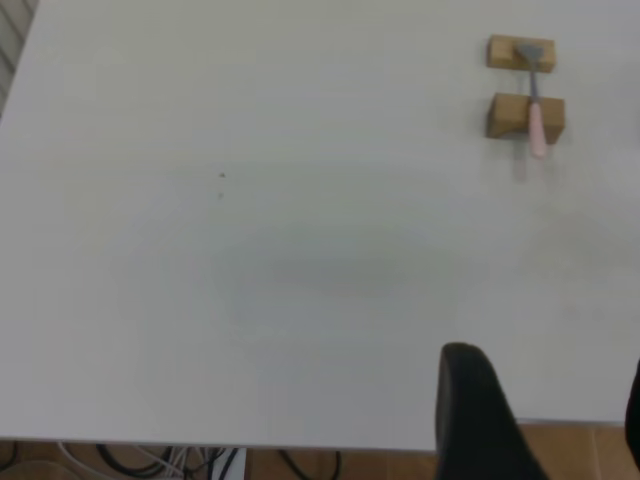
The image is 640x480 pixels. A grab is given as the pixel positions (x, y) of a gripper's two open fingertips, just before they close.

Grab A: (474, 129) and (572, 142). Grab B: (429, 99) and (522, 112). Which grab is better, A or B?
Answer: A

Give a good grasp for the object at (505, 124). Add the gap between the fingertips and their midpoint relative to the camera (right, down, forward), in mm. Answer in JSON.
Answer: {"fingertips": [[474, 123], [552, 152]], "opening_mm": 73, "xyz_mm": [169, -100, 560]}

